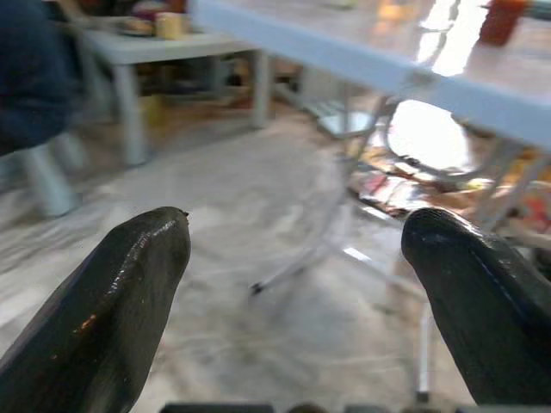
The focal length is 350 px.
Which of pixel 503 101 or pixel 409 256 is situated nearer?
pixel 409 256

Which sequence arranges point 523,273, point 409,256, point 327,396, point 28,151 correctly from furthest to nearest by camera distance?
point 28,151, point 327,396, point 409,256, point 523,273

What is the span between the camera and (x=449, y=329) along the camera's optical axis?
8.1 centimetres

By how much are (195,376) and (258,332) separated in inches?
7.33

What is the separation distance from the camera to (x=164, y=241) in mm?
84

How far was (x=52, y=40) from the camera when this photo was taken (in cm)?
91.3

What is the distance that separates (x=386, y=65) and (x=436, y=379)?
80.9 cm

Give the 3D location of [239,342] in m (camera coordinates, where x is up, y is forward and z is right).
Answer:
(-0.347, 0.892, -0.097)

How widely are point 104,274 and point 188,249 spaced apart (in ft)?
0.136

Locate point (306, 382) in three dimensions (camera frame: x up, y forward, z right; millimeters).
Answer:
(-422, 839, 69)

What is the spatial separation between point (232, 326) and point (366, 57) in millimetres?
735

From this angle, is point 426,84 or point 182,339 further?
point 182,339

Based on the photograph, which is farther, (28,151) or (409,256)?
(28,151)

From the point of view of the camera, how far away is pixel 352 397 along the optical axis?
0.826 meters

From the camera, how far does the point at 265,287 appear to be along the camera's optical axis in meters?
1.023

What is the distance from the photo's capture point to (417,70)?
40.6cm

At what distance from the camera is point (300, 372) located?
85.2 centimetres

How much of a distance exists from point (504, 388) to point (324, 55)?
463mm

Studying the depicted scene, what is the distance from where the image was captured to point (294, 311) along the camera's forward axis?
0.975 m

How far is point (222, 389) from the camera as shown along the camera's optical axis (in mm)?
811

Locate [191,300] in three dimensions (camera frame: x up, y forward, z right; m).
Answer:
(-0.258, 0.963, -0.238)

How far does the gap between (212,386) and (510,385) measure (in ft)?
2.832

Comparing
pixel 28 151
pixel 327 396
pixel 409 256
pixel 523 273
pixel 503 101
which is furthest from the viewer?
pixel 28 151
